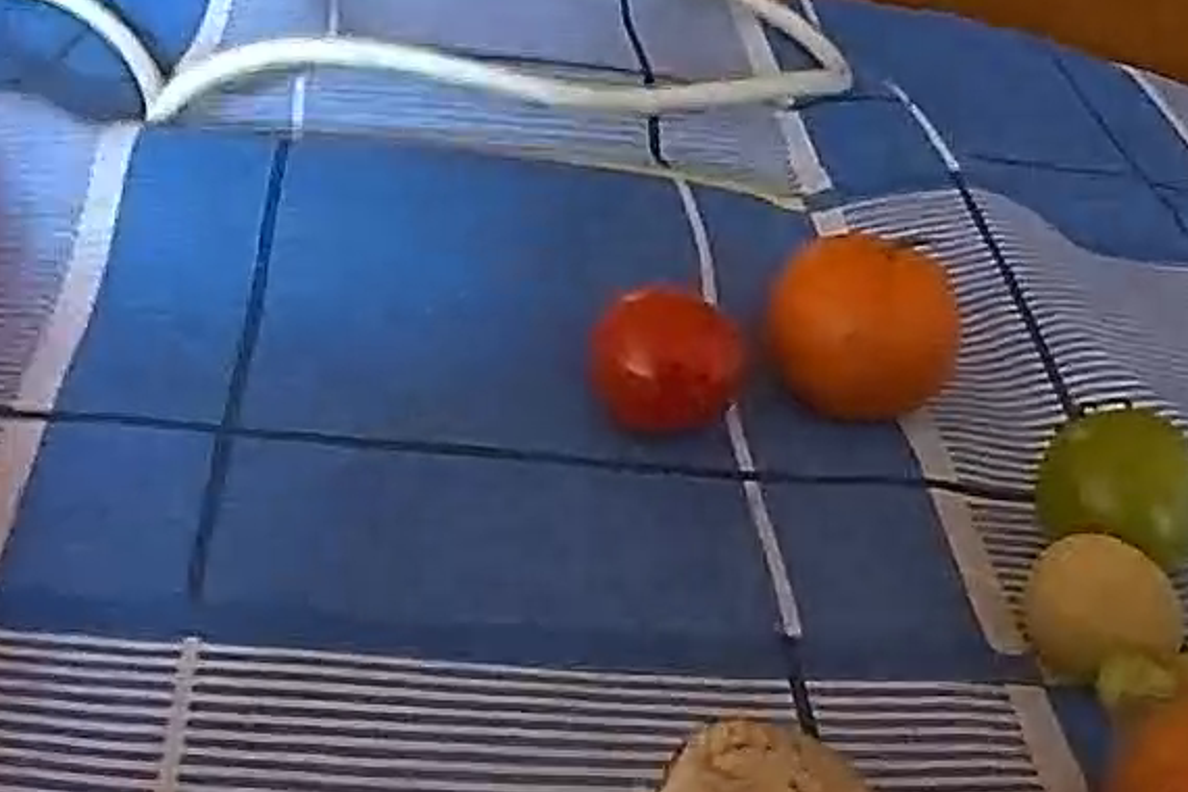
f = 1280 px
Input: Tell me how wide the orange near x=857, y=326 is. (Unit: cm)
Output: I'd say 4cm.
